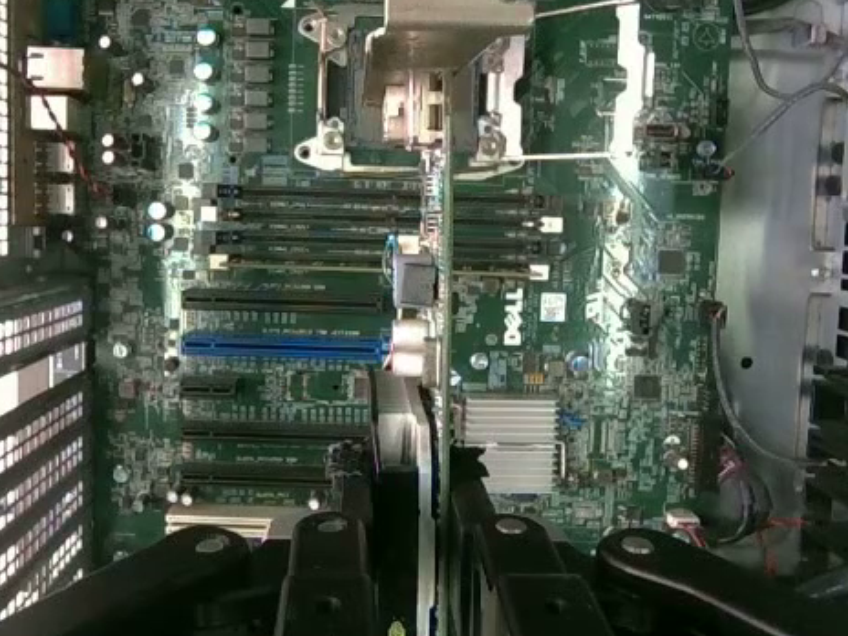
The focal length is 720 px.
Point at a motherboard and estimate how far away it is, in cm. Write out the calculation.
Position in the image: (253, 218)
Edges: (83, 221), (717, 221)
Size in the image = 717 - 83 = 634 px
Actual size ≈ 28.8 cm
Depth = focal length · actual size / size in the image = 720 · 28.8 / 634 = 32.7 cm
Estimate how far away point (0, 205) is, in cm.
28.1
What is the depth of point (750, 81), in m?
0.326
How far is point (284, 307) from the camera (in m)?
0.321
